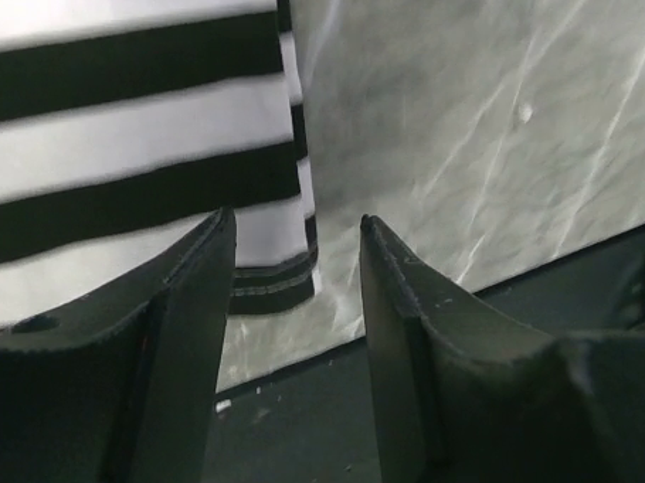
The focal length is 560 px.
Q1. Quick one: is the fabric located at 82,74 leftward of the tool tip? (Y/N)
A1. Y

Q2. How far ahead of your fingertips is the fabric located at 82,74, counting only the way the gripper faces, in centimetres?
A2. roughly 2.1 centimetres

